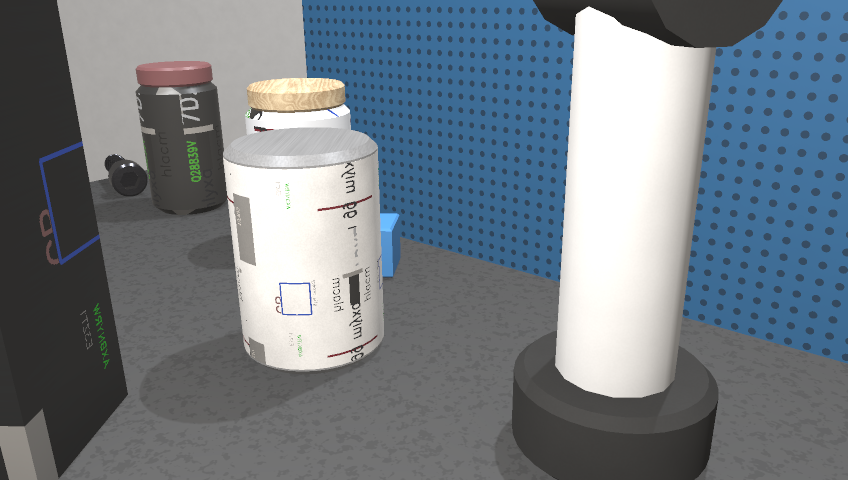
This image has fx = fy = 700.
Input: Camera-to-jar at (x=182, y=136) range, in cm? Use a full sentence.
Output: From the viewpoint of this photo, the jar at (x=182, y=136) is 56.5 cm away.
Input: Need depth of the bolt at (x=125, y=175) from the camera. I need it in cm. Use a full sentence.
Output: Seen from the camera, the bolt at (x=125, y=175) lies at a depth of 64.5 cm.
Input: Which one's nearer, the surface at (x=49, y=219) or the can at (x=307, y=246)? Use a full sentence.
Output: Between the surface at (x=49, y=219) and the can at (x=307, y=246), the one more in the foreground is the surface at (x=49, y=219).
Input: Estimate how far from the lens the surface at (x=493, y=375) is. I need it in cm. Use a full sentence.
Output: The distance from the camera to the surface at (x=493, y=375) is 34.4 cm.
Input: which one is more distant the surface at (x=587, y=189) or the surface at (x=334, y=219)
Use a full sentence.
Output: For the surface at (x=587, y=189) versus the surface at (x=334, y=219), the deeper object is the surface at (x=334, y=219).
